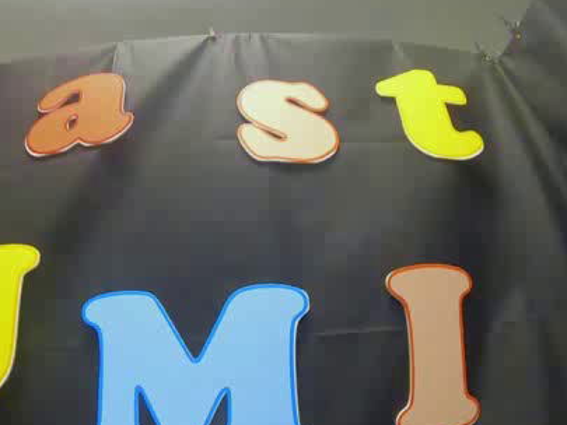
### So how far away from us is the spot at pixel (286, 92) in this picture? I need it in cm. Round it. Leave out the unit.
88

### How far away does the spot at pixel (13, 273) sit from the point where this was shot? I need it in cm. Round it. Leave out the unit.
63

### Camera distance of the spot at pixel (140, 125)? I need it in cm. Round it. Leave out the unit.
81

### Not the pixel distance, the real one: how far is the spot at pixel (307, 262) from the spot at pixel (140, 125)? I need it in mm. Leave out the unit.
421

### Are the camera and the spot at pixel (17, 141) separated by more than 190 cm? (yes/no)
no

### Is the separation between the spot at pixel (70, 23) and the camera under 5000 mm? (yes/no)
yes

